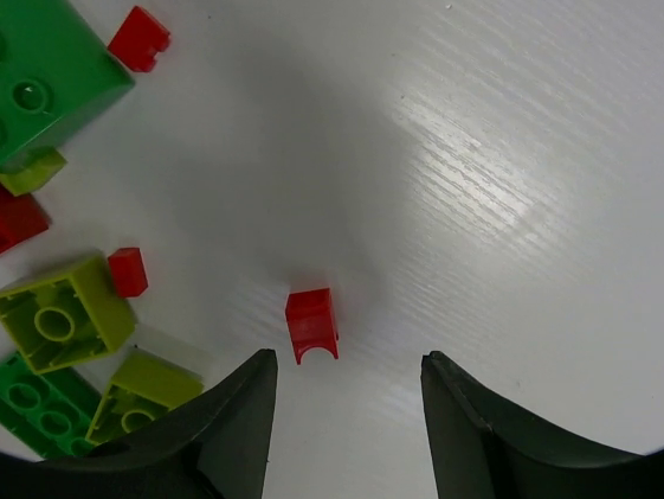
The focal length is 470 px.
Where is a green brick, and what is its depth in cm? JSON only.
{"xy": [65, 317], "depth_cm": 16.5}
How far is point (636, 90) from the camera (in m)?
0.154
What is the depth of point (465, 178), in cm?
16.4
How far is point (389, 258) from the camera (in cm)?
17.4
